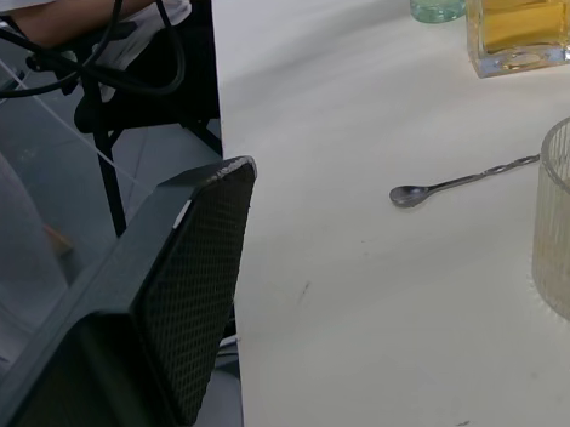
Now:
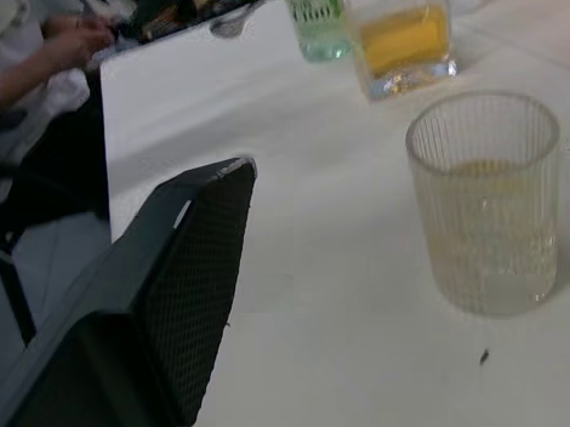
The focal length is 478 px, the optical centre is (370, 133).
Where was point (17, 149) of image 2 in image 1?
[124, 56]
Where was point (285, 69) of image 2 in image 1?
[393, 27]
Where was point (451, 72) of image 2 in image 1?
[569, 58]
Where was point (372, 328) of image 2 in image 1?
[466, 314]
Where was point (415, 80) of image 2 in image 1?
[528, 61]
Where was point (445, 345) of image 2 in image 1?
[537, 346]
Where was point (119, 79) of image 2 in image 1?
[228, 11]
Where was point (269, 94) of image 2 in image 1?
[376, 51]
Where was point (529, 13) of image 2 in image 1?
out of view
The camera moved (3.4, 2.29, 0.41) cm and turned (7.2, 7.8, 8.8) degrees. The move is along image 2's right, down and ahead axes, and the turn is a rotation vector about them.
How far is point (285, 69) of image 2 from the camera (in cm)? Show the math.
Match in image 1: (393, 27)
Lens distortion: small
With the camera's turn undone = (393, 27) rotated by (-7.2, -7.8, -8.8) degrees = (316, 91)
Parallax in x = 316 - 285 = 31 px
Pixels from centre = 316 - 370 = -54 px
Depth = (focal length × move right - pixels from centre × move ahead) / parallax = (478 × 3.4 - (-54) × 0.41) / 31 = (1625.2 - (-22.14)) / 31 = 1647.34 / 31 = 53.1 cm
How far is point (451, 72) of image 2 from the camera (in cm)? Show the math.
Match in image 1: (569, 58)
Lens distortion: small
With the camera's turn undone = (569, 58) rotated by (-7.2, -7.8, -8.8) degrees = (486, 98)
Parallax in x = 486 - 451 = 35 px
Pixels from centre = 486 - 370 = 116 px
Depth = (focal length × move right - pixels from centre × move ahead) / parallax = (478 × 3.4 - 116 × 0.41) / 35 = (1625.2 - 47.56) / 35 = 1577.64 / 35 = 45.1 cm
